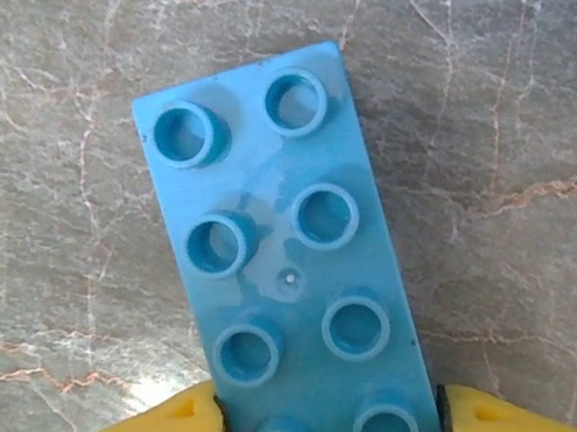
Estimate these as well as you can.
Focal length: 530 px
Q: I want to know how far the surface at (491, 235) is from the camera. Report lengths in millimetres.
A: 91 millimetres.
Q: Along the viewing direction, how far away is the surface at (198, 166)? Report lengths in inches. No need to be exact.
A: 3 inches.
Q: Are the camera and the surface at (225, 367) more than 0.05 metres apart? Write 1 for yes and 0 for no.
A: 1
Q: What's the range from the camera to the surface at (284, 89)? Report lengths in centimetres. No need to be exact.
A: 8 centimetres.
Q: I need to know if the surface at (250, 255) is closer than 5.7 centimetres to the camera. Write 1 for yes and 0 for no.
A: 0
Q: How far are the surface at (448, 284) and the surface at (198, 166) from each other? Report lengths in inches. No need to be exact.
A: 2 inches.
